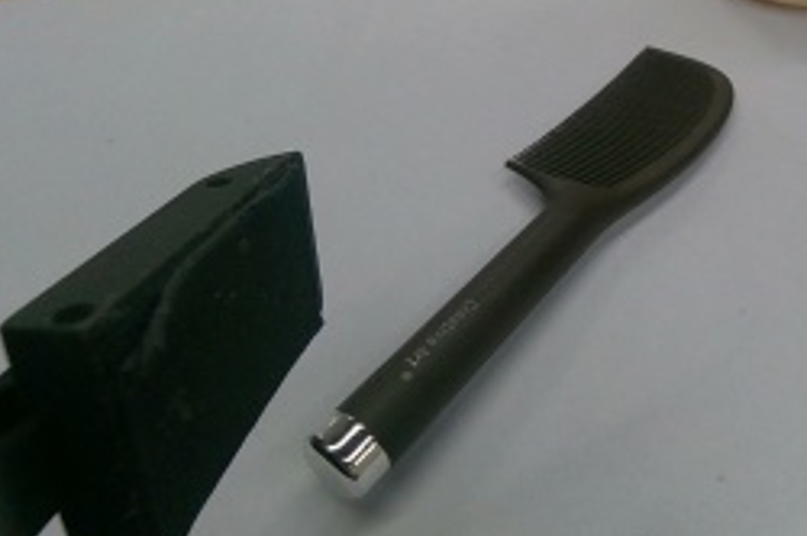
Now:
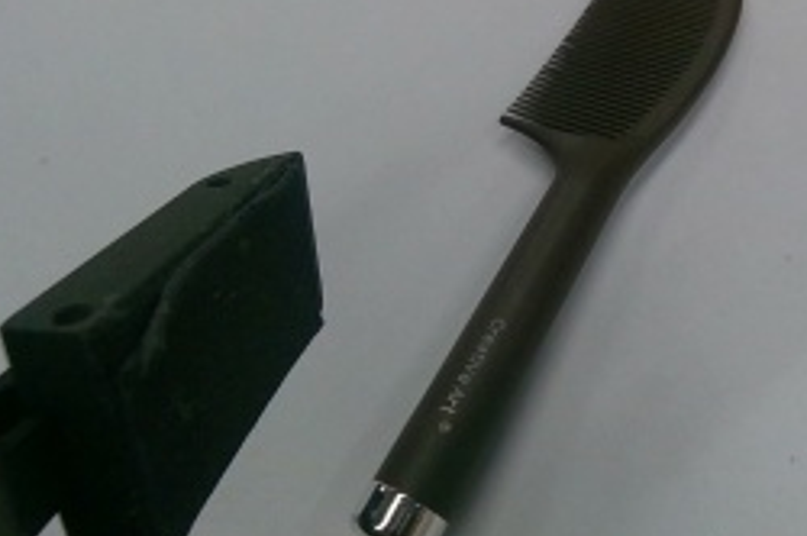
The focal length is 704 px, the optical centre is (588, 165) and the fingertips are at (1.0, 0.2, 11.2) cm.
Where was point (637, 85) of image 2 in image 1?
[628, 152]
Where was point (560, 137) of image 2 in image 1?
[553, 181]
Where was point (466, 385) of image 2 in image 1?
[432, 346]
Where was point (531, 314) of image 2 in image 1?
[503, 303]
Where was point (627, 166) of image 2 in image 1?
[611, 211]
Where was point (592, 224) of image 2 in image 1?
[570, 248]
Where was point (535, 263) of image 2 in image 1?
[514, 265]
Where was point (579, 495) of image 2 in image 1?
[518, 476]
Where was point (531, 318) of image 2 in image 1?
[502, 306]
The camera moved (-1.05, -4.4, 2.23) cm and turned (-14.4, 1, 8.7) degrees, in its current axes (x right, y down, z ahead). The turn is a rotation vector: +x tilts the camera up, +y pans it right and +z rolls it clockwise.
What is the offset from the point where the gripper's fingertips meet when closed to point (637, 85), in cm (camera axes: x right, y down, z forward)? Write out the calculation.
Match in image 1: (628, 152)
Lens distortion: small
Corrected for the turn = (628, 152) rotated by (14.4, -1, -8.7) degrees = (601, -34)
Parallax in y = -34 - 85 = -119 px
Pixels from centre = -34 - 165 = -199 px
Depth = (focal length * move down - pixels from centre * move ahead) / parallax = (704 * (-4.4) - (-199) * 2.23) / (-119) = (-3097.6 - (-443.77)) / (-119) = -2653.83 / (-119) = 22.3 cm
Right of the camera = (x - centre x) * depth / focal length = (637 - 588) * 22.3 / 704 = 1.6 cm
Down from the camera = (y - centre y) * depth / focal length = (85 - 165) * 22.3 / 704 = -2.5 cm
Offset = (right, down, depth) - fingertips = (1.6, -2.5, 22.3) - (1.0, 0.2, 11.2) = (0.6, -2.7, 11.1) cm
Between the fingers? no
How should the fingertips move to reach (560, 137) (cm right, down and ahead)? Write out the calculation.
Match in image 1: (553, 181)
Lens distortion: small
Corrected for the turn = (553, 181) rotated by (14.4, -1, -8.7) degrees = (529, 8)
Parallax in y = 8 - 137 = -129 px
Pixels from centre = 8 - 165 = -157 px
Depth = (focal length * move down - pixels from centre * move ahead) / parallax = (704 * (-4.4) - (-157) * 2.23) / (-129) = (-3097.6 - (-350.11)) / (-129) = -2747.49 / (-129) = 21.3 cm
Right of the camera = (x - centre x) * depth / focal length = (560 - 588) * 21.3 / 704 = -0.8 cm
Down from the camera = (y - centre y) * depth / focal length = (137 - 165) * 21.3 / 704 = -0.8 cm
Offset = (right, down, depth) - fingertips = (-0.8, -0.8, 21.3) - (1.0, 0.2, 11.2) = (-1.8, -1.0, 10.1) cm
Between the fingers? no
